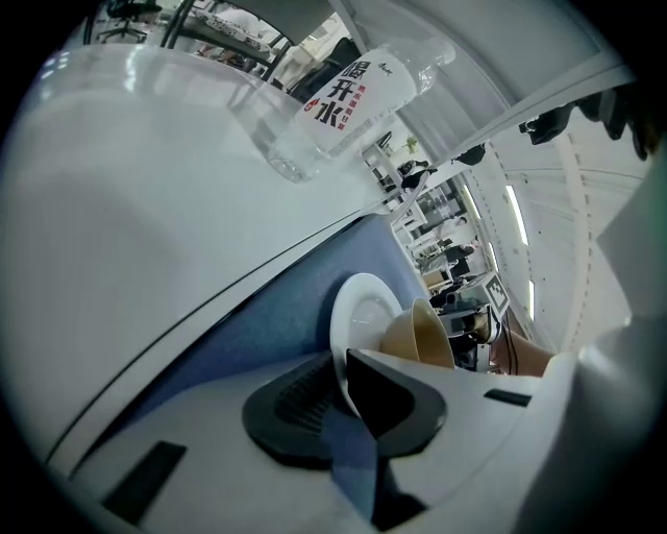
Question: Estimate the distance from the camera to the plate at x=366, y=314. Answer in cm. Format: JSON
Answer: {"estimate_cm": 15.2}

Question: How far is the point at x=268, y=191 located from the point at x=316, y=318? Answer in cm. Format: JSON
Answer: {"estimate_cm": 12.5}

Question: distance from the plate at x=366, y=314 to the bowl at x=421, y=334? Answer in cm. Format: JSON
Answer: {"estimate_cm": 8.1}

